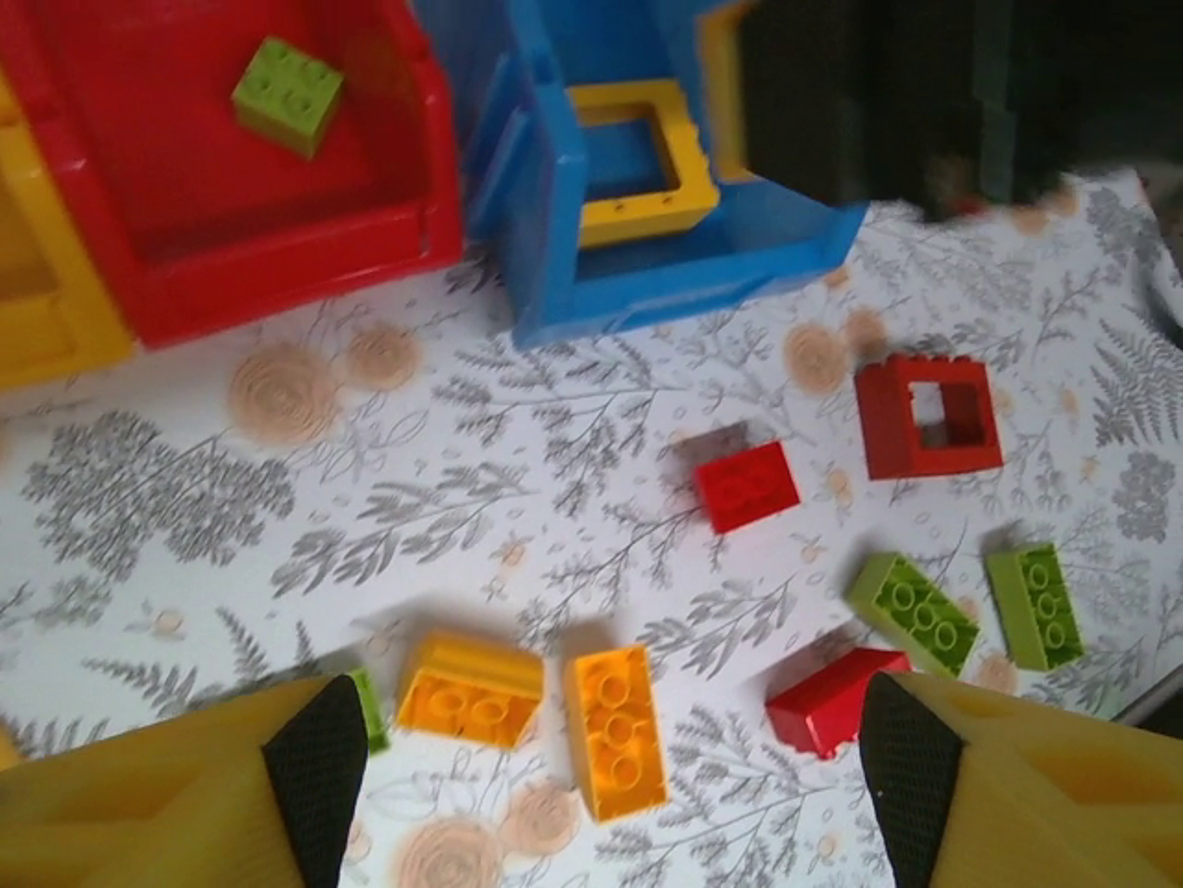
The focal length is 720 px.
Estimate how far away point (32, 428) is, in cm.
25.0
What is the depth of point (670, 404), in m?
0.346
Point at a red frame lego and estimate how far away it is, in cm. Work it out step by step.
Location: (897, 454)
Edge pixels: (862, 423), (992, 405)
Apparent span = √((992 - 862)² + (423 - 405)²) = 131 px
Physical span ≈ 7.2 cm
Depth = focal length × physical span / apparent span = 720 × 7.2 / 131 = 39.6 cm
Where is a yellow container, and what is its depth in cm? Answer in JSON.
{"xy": [60, 319], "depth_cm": 22.2}
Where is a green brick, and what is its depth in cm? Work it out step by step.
Location: (285, 97)
Edge pixels: (266, 138), (309, 55)
Apparent span = √((309 - 266)² + (138 - 55)²) = 93 px
Physical span ≈ 3.7 cm
Depth = focal length × physical span / apparent span = 720 × 3.7 / 93 = 28.6 cm
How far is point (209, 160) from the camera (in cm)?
28.6
